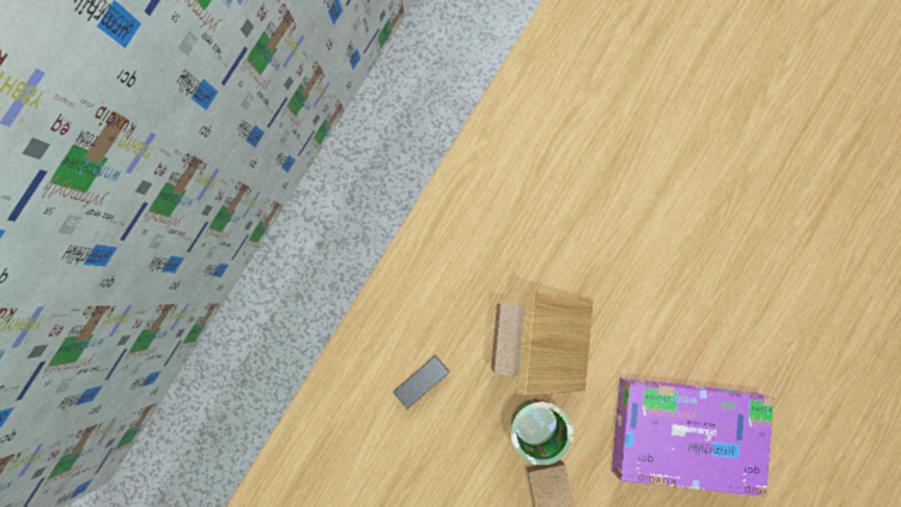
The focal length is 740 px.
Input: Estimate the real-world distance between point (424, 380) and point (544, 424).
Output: Around 123 mm.
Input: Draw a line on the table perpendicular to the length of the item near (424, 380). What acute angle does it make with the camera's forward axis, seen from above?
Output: Around 41°.
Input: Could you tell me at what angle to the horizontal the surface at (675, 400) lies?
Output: Around 0°.
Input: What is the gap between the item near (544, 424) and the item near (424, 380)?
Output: Around 72 mm.
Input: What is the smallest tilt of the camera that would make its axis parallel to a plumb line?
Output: Around 3°.
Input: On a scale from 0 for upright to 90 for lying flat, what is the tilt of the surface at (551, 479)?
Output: Around 90°.
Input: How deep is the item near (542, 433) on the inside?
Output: Around 50 mm.
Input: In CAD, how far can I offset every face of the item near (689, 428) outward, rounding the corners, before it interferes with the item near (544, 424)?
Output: Around 50 mm.
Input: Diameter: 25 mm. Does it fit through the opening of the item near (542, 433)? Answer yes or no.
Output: Yes.
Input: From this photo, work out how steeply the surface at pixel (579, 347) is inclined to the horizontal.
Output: Around 52°.
